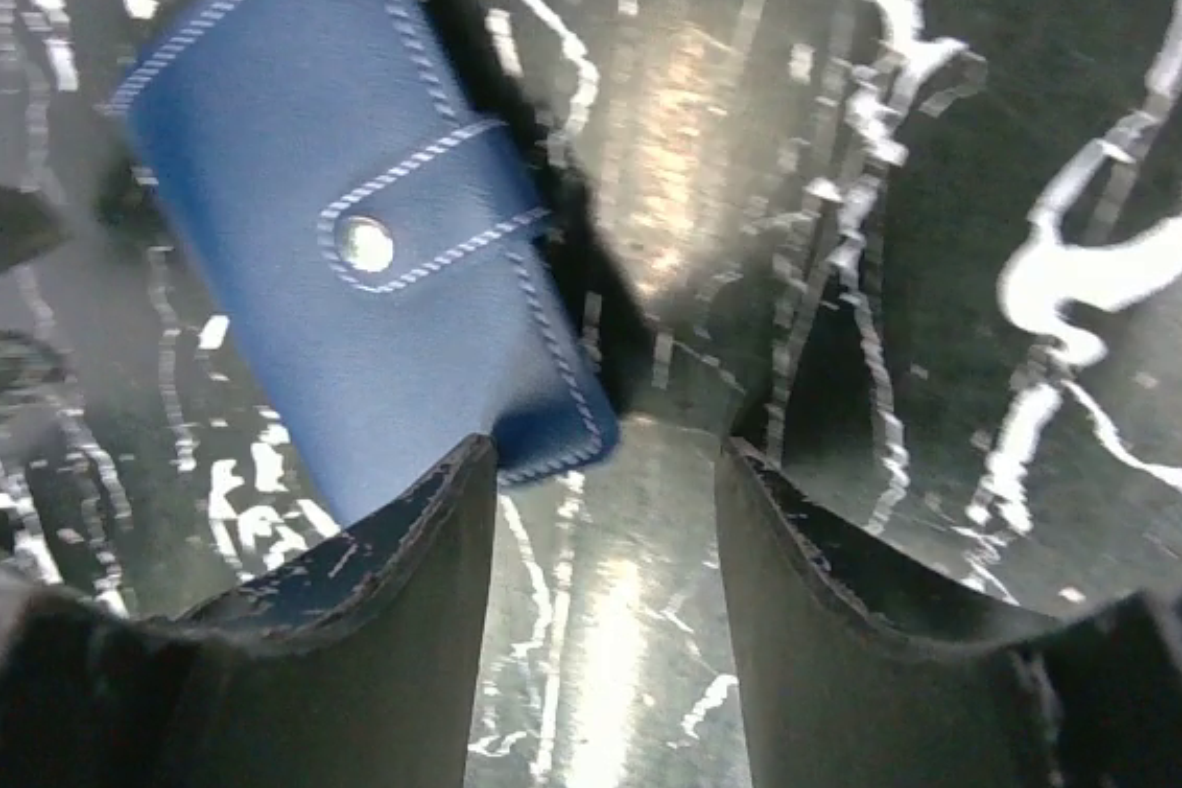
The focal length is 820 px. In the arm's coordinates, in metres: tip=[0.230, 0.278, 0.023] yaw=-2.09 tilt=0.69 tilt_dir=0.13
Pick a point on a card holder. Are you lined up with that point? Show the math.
Card holder: at (362, 218)
Where the gripper would land if lowered vertically: (608, 460)
Gap right in the image ~ -0.044 m
Gap up in the image ~ 0.043 m
Image right, in the arm's axes = (cos(yaw), sin(yaw)) = (cos(-2.09), sin(-2.09)) = (-0.496, -0.868)
Image up, in the arm's axes = (-sin(yaw), cos(yaw)) = (0.868, -0.496)
Move = gap right * image right + gap up * image up = -0.044 * (-0.496, -0.868) + 0.043 * (0.868, -0.496) = (0.059, 0.017) m
Target = tip + move = (0.230, 0.278) + (0.059, 0.017) = (0.289, 0.295) m
Length of the move = sqrt(0.059**2 + 0.017**2) = 0.061 m
Lined up (within 0.02 m)? 0.061 >= 0.02, so no
